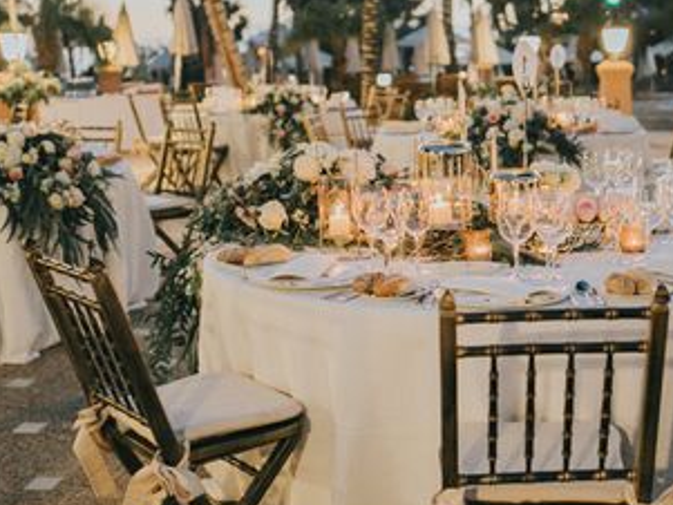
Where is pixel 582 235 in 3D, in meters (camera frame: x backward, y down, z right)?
(-3.41, -0.06, 0.88)

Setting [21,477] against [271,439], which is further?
[21,477]

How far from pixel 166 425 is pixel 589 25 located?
21.7 m

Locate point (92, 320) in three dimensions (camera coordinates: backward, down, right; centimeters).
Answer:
(-274, 19, -66)

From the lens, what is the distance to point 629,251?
10.7 feet

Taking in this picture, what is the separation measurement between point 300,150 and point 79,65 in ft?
84.8

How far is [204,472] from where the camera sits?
376cm

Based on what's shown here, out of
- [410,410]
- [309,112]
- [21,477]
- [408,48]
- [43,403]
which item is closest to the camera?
[410,410]

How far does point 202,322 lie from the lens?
3405mm

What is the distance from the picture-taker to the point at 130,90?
16.5 metres

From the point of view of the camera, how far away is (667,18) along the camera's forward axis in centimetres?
1910

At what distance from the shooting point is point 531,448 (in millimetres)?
2305

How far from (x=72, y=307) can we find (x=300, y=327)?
0.64 meters

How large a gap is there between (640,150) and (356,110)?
4920 millimetres

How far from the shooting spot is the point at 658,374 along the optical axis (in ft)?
7.24

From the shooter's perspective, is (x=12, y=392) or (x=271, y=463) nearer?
(x=271, y=463)

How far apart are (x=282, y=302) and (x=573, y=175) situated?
1.56 metres

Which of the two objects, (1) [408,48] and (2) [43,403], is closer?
(2) [43,403]

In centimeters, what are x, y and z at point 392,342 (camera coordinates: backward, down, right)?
(-270, 25, 16)

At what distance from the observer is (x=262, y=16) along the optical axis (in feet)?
141

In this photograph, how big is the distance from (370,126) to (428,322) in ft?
33.1

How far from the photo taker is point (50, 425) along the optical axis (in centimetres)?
461

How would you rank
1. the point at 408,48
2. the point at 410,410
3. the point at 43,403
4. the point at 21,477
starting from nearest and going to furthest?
the point at 410,410 < the point at 21,477 < the point at 43,403 < the point at 408,48
